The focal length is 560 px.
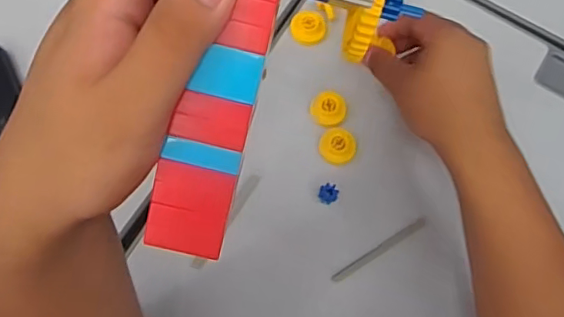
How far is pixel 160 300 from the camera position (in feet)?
1.511

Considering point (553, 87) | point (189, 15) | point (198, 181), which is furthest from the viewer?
point (553, 87)

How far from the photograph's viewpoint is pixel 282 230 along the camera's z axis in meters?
0.484

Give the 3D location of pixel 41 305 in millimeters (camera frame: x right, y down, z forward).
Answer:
(-117, 71, 273)

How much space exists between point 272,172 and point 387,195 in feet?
0.338

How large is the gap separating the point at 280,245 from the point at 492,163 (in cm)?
19.0

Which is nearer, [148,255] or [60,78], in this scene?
[60,78]

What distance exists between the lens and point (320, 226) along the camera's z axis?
0.486 m

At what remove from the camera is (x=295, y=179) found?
0.493m

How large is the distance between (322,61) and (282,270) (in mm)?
193

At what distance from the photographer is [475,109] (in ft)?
1.274

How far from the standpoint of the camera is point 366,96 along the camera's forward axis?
0.518 m

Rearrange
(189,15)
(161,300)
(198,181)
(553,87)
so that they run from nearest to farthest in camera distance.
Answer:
1. (189,15)
2. (198,181)
3. (161,300)
4. (553,87)

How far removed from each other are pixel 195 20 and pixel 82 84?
4.7cm

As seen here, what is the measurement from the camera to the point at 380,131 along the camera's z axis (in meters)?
0.510

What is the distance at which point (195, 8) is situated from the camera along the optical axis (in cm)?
19.2

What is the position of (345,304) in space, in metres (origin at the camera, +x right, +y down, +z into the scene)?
(0.053, 0.122, 0.468)

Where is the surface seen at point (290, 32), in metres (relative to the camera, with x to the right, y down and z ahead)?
(0.008, -0.118, 0.528)

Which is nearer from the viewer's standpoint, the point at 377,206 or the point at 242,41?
the point at 242,41

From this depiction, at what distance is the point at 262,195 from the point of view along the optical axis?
0.489 meters

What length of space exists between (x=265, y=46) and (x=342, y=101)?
302mm

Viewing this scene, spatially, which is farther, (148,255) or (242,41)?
(148,255)

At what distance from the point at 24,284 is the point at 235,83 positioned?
0.450ft
